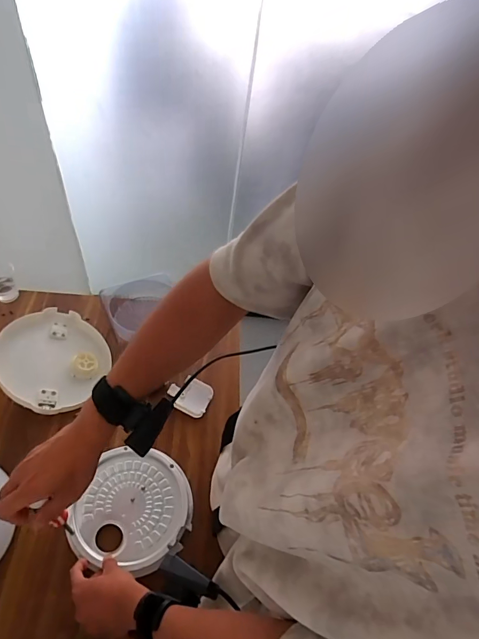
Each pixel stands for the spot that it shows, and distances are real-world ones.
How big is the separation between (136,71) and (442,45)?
878 mm

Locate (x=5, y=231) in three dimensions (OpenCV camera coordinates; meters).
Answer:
(-0.917, -0.338, 1.447)

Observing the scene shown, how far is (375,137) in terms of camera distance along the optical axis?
4.626ft

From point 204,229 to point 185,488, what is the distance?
1.441m

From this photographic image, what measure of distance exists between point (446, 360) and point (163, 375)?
27.6 centimetres

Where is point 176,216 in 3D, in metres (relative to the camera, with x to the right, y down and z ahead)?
(-0.298, -0.450, 1.771)

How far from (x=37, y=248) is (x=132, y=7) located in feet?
2.984

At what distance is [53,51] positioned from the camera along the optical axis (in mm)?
1080

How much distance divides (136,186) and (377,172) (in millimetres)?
908

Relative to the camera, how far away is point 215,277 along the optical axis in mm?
396

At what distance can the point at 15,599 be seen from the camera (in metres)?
0.482

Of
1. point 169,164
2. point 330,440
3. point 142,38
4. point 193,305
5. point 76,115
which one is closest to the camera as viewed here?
point 330,440

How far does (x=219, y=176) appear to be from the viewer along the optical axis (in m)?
1.755

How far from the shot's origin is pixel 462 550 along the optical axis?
197 millimetres

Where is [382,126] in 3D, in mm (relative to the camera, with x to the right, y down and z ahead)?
(448, -612, 1392)

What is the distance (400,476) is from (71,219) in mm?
1662

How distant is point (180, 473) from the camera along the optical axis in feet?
2.043

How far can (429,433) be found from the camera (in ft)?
0.729

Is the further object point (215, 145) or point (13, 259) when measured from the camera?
point (215, 145)

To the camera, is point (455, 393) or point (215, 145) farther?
point (215, 145)

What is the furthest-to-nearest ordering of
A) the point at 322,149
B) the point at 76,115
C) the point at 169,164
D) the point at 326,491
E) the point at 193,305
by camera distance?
the point at 169,164
the point at 322,149
the point at 76,115
the point at 193,305
the point at 326,491

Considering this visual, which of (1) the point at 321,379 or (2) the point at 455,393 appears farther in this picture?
(1) the point at 321,379

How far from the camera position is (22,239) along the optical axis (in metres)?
1.499
